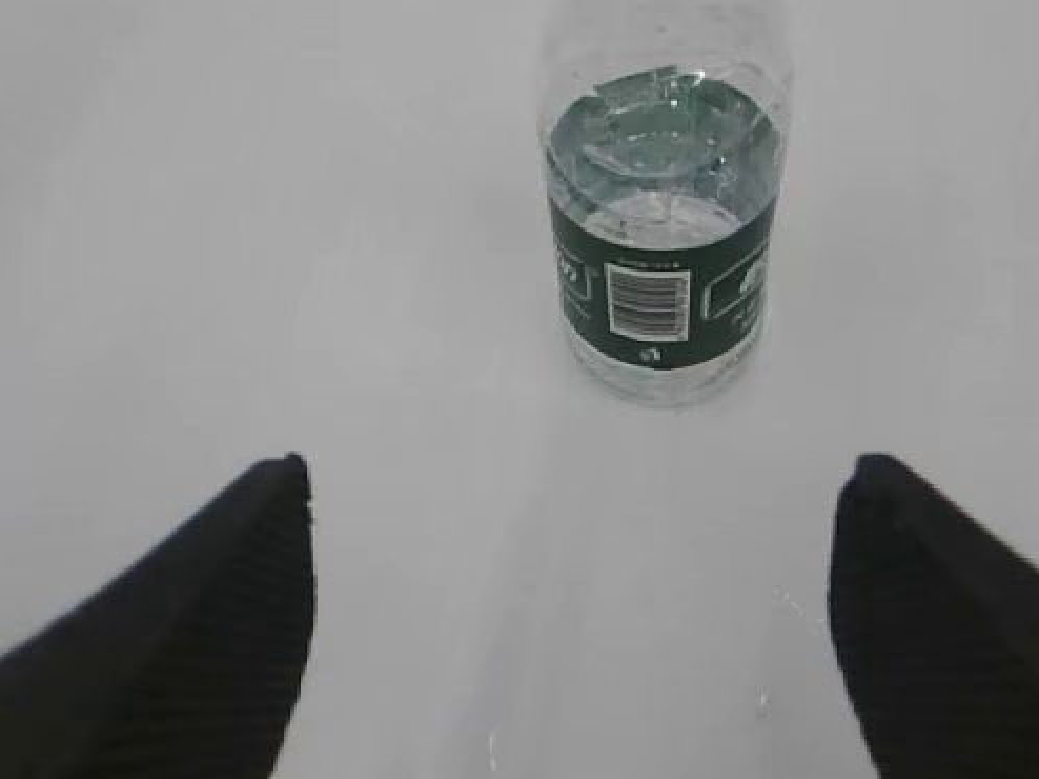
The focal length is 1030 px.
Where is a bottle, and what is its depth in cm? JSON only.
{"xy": [665, 53], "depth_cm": 21.7}
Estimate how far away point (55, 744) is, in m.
0.066
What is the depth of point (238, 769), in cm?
9.7
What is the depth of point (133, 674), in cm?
7.5
